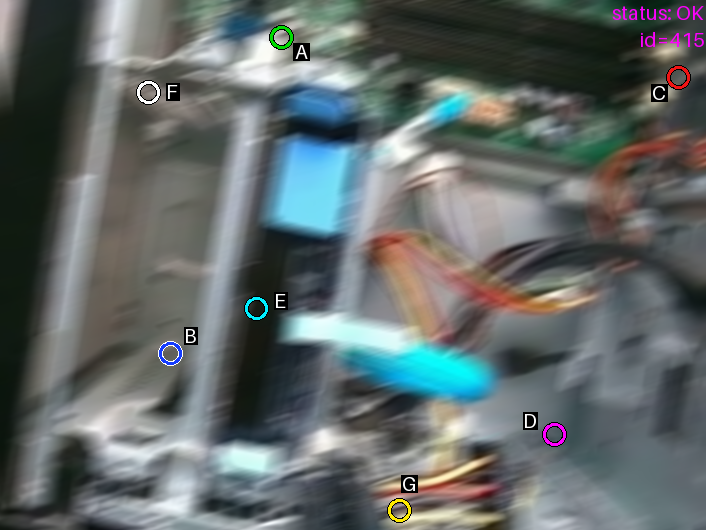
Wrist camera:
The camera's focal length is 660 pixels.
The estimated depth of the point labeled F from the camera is 9.4 in.
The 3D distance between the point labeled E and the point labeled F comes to 4.0 in.
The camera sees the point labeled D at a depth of 14.4 in.
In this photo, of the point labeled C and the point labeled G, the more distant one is the point labeled C.
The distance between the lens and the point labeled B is 12.6 in.
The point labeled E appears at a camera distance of 7.7 in.
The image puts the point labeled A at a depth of 12.6 in.
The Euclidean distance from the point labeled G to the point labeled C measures 11.1 in.
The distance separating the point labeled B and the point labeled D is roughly 8.2 in.
